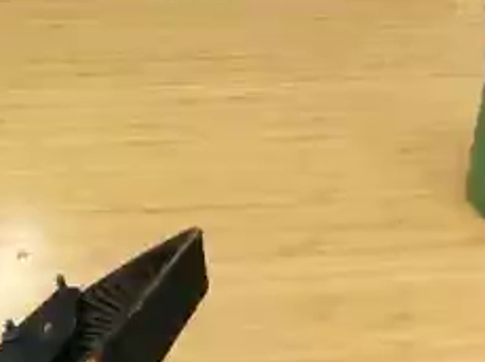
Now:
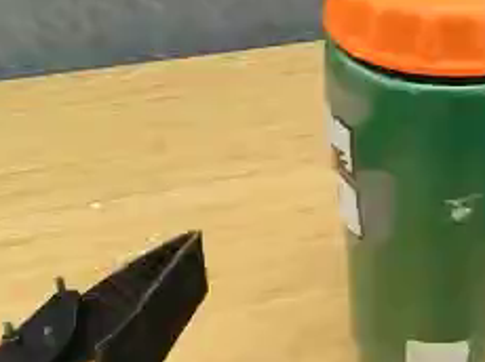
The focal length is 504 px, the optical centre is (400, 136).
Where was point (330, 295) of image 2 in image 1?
[447, 155]
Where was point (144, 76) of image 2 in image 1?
[308, 1]
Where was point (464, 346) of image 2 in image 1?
out of view
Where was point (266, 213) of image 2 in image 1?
[403, 103]
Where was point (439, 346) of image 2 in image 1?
out of view
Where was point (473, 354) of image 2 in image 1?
out of view
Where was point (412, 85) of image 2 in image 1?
out of view
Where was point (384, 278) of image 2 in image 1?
out of view
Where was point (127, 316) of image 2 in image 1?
on the gripper
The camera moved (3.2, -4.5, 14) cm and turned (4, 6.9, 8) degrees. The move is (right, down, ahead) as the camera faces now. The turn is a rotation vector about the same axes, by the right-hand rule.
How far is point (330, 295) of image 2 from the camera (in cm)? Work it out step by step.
Same point in image 1: (447, 155)
Lens distortion: small
With the camera's turn undone = (447, 155) rotated by (-4, -6.9, -8) degrees = (391, 188)
Shift in y = 188 - 295 = -107 px
Pixels from centre = 188 - 136 = 52 px
Depth = (focal length × move down - pixels from centre × move ahead) / shift = (504 × (-4.5) - 52 × 14) / (-107) = (-2268 - 728) / (-107) = -2996 / (-107) = 28.0 cm
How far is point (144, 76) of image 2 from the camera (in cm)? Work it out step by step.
Same point in image 1: (308, 1)
Lens distortion: small
With the camera's turn undone = (308, 1) rotated by (-4, -6.9, -8) degrees = (230, 53)
Shift in x = 230 - 144 = 86 px
Pixels from centre = 230 - 400 = -170 px
Depth = (focal length × move right - pixels from centre × move ahead) / shift = (504 × 3.2 - (-170) × 14) / 86 = (1612.8 - (-2380)) / 86 = 3992.8 / 86 = 46.4 cm
